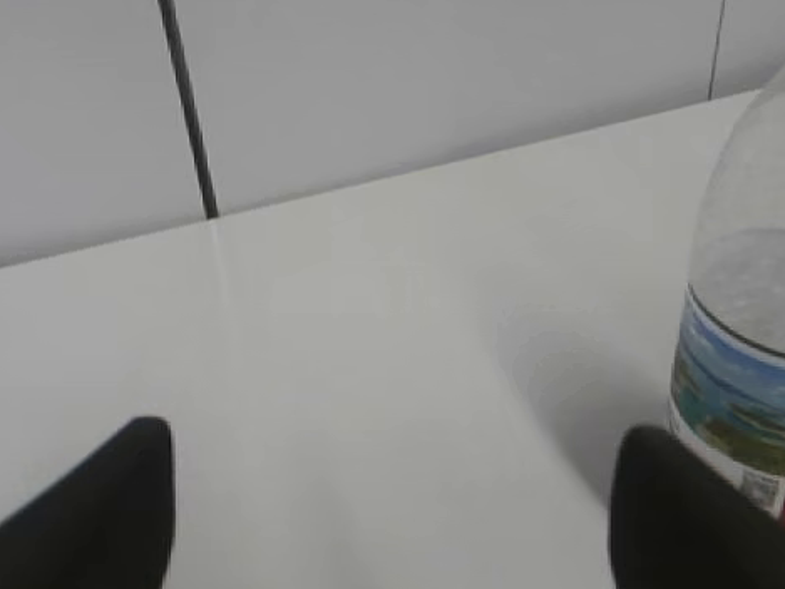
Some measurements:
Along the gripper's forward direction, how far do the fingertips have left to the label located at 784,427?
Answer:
10.6 cm.
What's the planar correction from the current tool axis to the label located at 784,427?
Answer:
Right 11.1 cm, down 6.1 cm.
